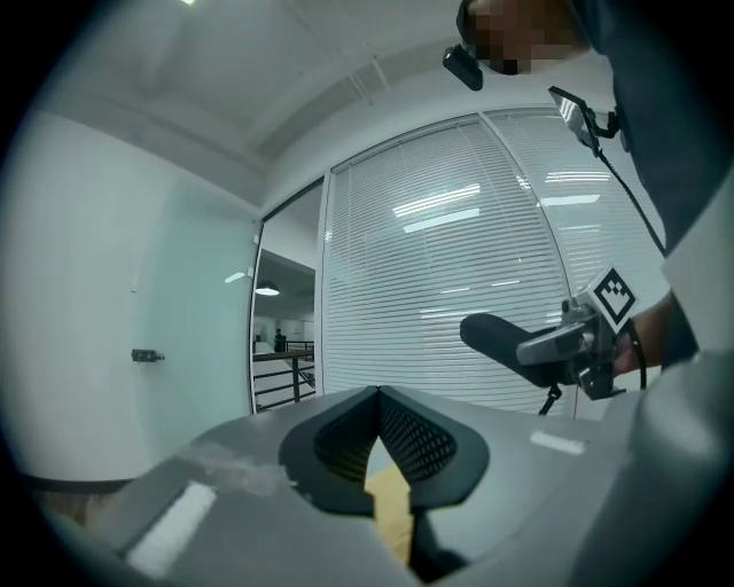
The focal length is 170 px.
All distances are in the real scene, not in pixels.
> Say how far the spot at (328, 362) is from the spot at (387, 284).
0.50 m
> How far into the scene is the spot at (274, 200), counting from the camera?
1.40 m
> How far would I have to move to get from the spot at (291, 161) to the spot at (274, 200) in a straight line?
0.49 m
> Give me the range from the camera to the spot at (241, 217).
1.34 m
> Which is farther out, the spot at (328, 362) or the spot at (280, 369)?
the spot at (280, 369)
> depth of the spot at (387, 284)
0.79 m
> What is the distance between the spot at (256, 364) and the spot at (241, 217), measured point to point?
1.44 m
